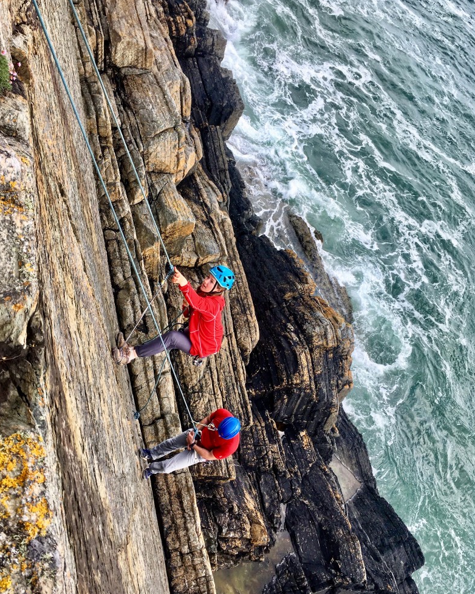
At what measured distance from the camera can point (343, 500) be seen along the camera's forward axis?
18.0 metres

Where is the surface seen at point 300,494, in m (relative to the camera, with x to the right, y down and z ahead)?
(2.33, 7.27, 16.48)

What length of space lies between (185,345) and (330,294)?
18770 mm

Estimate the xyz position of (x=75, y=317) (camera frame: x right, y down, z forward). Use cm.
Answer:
(-204, 26, 566)

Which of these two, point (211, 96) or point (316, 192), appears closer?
point (211, 96)

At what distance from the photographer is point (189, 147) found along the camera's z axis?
48.5 ft

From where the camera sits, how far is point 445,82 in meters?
44.3

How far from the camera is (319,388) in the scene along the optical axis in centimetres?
1840

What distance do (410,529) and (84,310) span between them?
24.4 metres

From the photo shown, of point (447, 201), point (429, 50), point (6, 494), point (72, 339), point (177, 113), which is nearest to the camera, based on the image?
point (6, 494)

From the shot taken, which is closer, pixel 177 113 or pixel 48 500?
pixel 48 500

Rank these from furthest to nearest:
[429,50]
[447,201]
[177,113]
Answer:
[429,50], [447,201], [177,113]

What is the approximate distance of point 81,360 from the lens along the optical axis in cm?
557

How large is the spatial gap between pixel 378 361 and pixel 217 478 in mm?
17575

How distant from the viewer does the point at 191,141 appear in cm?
1514

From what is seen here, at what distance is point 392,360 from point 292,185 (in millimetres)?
12910

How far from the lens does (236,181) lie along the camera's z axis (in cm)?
2438

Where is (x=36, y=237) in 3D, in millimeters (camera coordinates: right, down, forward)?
(-2004, -589, 4465)

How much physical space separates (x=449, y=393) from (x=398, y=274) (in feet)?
27.5

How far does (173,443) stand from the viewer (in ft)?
30.2

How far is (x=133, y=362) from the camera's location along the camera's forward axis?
34.5 ft

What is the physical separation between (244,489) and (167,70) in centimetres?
1362

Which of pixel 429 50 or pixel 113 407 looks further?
pixel 429 50
